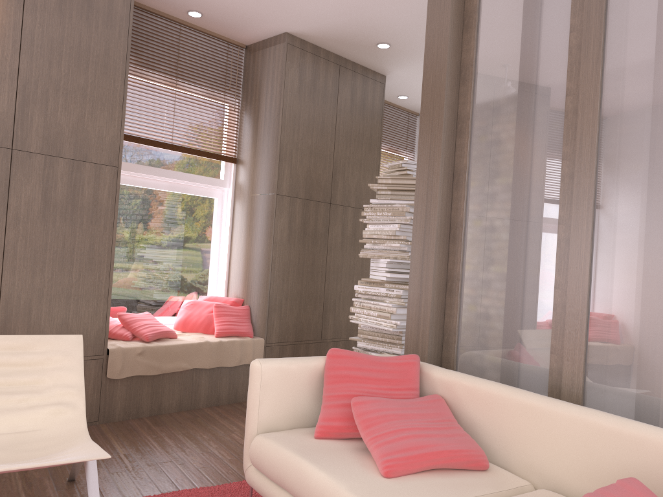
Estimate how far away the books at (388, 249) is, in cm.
462.7
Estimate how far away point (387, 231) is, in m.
4.611
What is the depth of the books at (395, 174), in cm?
460.6
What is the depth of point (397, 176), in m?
4.579
